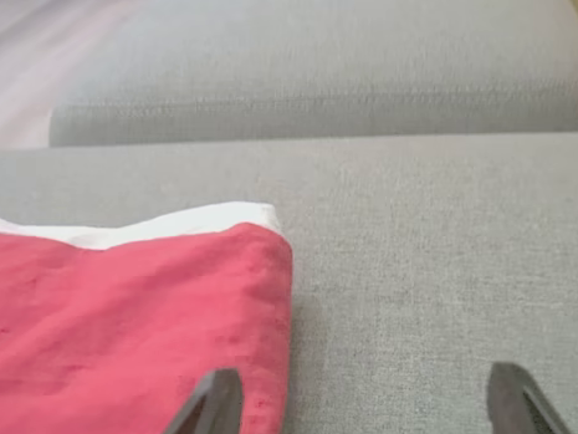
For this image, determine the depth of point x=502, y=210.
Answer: 302 mm
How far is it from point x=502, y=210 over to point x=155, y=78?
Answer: 425 mm
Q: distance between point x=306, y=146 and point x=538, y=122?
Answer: 251 mm
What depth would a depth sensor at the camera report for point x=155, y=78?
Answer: 636 mm
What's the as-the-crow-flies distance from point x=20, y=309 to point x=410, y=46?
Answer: 474 mm
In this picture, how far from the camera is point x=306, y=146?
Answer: 415 mm
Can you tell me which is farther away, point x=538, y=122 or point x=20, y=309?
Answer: point x=538, y=122
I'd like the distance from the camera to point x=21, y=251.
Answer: 231 mm
